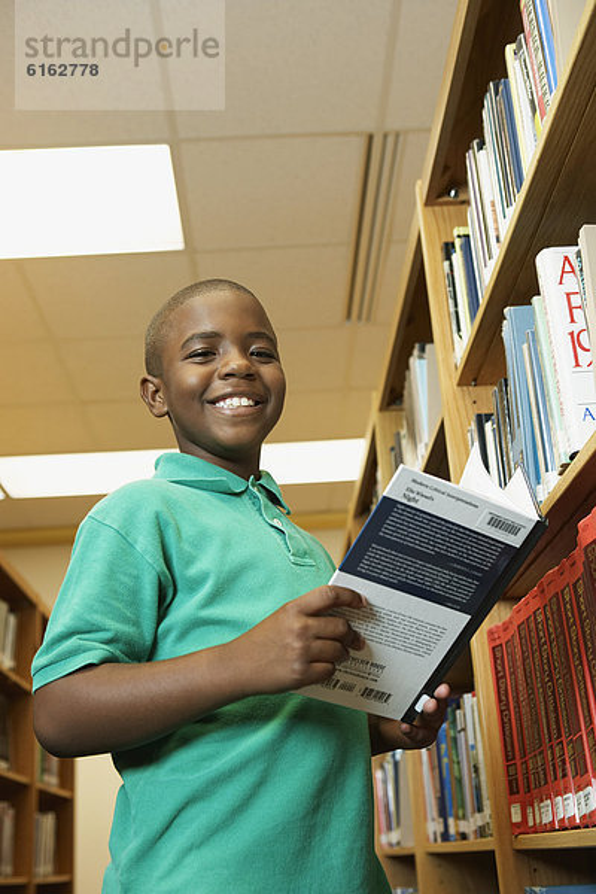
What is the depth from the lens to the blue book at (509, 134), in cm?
136.5
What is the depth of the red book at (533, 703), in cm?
128.3
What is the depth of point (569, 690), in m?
1.152
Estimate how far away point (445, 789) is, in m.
2.084
